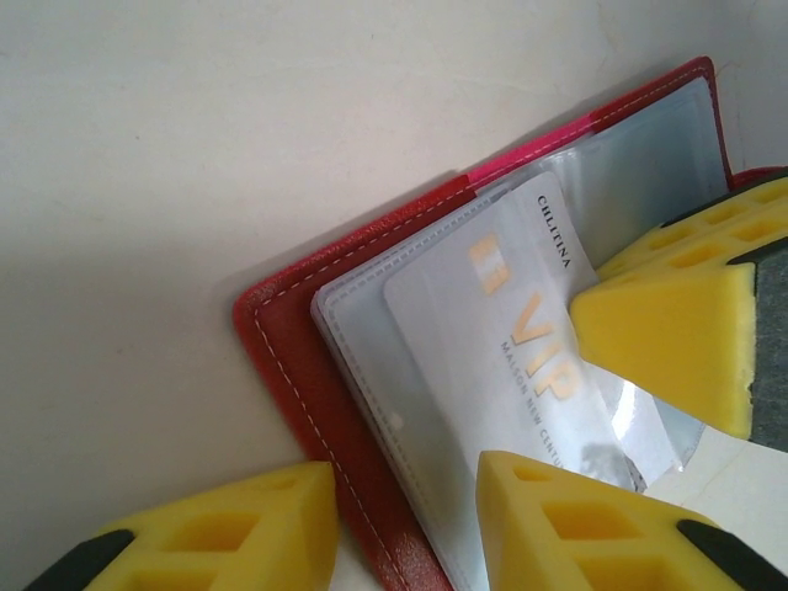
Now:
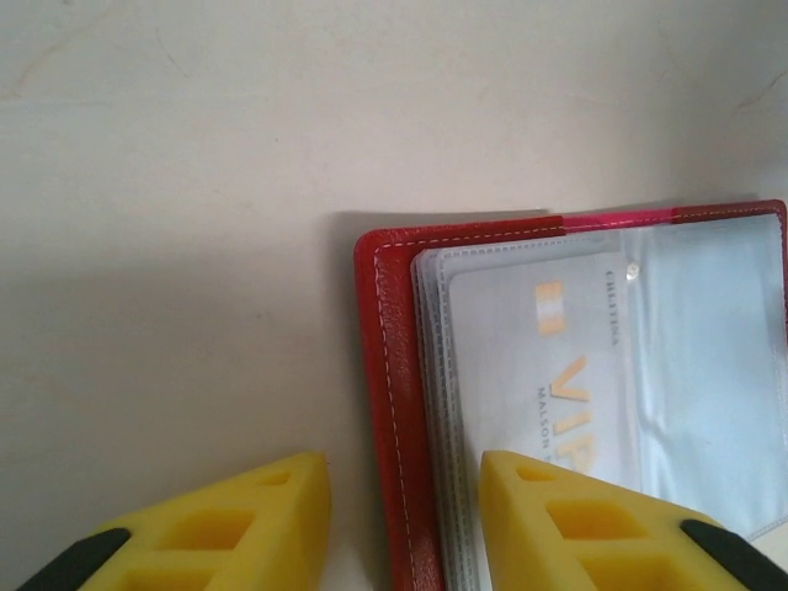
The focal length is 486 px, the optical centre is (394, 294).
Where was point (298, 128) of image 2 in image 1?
[166, 123]
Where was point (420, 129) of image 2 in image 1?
[323, 124]
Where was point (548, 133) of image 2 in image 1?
[476, 127]
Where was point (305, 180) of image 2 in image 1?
[178, 186]
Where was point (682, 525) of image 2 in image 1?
on the gripper
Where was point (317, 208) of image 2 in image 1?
[193, 219]
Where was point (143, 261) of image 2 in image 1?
out of view
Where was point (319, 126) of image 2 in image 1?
[194, 120]
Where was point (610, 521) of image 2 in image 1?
on the gripper
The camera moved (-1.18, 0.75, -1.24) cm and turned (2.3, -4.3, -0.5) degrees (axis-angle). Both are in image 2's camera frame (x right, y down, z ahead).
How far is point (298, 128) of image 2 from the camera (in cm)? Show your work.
In image 1: (166, 123)
Lens distortion: small
Without the rotation = (166, 123) rotated by (-2.3, 4.3, 0.5) degrees = (213, 148)
Parallax in x = 213 − 298 = -85 px
Pixels from centre = 213 − 394 = -181 px
Depth = (focal length × move right − pixels from centre × move ahead) ÷ parallax = (486 × (-1.18) − (-181) × (-1.24)) ÷ (-85) = (-573.48 − 224.44) ÷ (-85) = -797.92 ÷ (-85) = 9.4 cm
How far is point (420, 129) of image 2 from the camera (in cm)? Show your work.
In image 1: (323, 124)
Lens distortion: small
Without the rotation = (323, 124) rotated by (-2.3, 4.3, 0.5) degrees = (362, 146)
Parallax in x = 362 − 420 = -58 px
Pixels from centre = 362 − 394 = -32 px
Depth = (focal length × move right − pixels from centre × move ahead) ÷ parallax = (486 × (-1.18) − (-32) × (-1.24)) ÷ (-58) = (-573.48 − 39.68) ÷ (-58) = -613.16 ÷ (-58) = 10.6 cm
